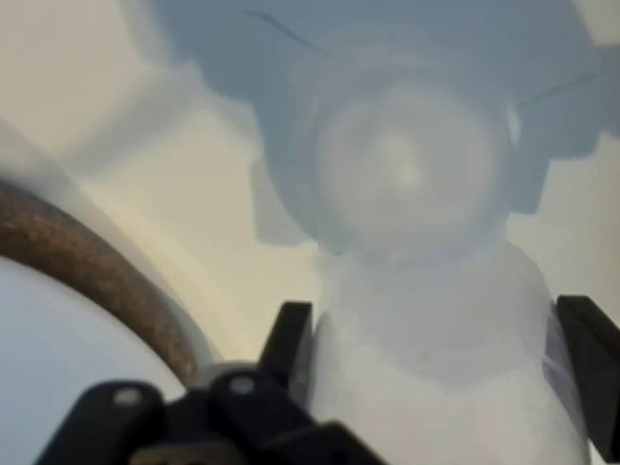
1. point <200, 440> further than 8 cm from cam
yes
2. Depth ordering question: point <311, 453> in front of point <593, 14> relative to the camera?
yes
3. Please tell me the depth of point <506, 60> as seen from the camera. Answer in a sentence.
In this image, the depth of point <506, 60> is roughly 18 cm.
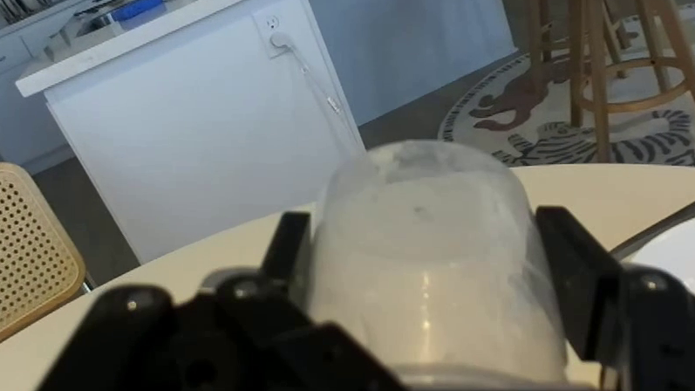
4. point <314, 107> further than 300 cm from cam
no
5. Depth ordering question: point <5, 38> in front of point <178, 36> relative to the camera?
no
6. Please tell me the depth of point <466, 139> as seen from the camera. Answer in a sentence.
In this image, the depth of point <466, 139> is roughly 251 cm.
